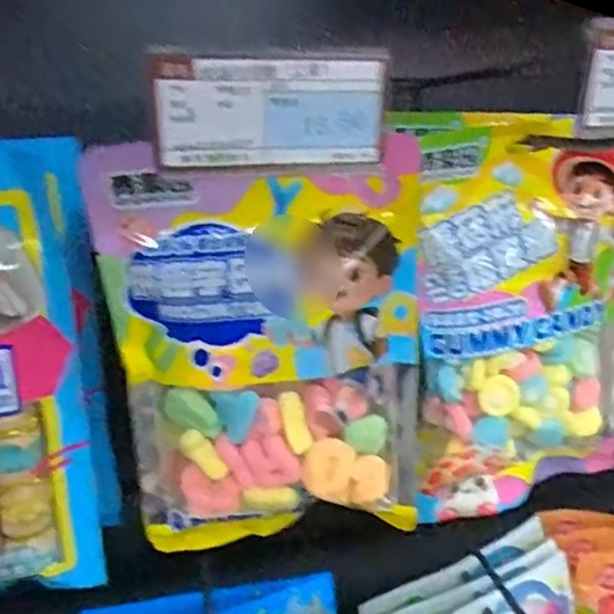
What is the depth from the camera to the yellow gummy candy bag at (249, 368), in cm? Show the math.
Opposite edges: (149, 145), (149, 540)
Actual span across the view: about 21.4 cm
Span in the image = 540 - 145 = 395 px
Focal length: about 710 px
Distance from the camera = focal length * actual span / span in the image = 710 * 21.4 / 395 = 38.5 cm
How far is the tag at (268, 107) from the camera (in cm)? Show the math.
Opposite edges: (151, 106), (385, 106)
Actual span across the view: about 8.0 cm
Span in the image = 385 - 151 = 234 px
Distance from the camera = focal length * actual span / span in the image = 710 * 8.0 / 234 = 24.3 cm
